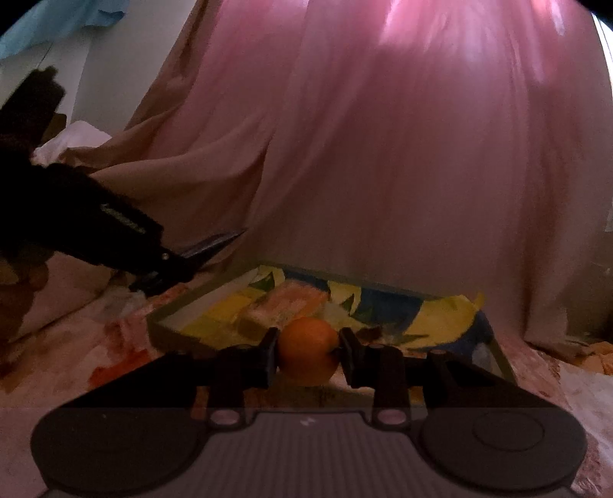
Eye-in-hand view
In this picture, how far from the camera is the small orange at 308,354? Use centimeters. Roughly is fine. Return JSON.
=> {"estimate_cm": 12}
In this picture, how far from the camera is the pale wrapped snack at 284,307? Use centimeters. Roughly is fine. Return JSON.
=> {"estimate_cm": 24}
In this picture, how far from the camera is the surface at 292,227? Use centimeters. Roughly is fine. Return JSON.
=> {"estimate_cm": 50}
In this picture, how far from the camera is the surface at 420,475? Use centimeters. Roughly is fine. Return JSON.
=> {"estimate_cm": 4}
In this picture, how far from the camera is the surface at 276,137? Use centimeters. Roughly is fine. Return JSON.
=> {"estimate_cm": 40}
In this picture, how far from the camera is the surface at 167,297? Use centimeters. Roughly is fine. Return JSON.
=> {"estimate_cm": 34}
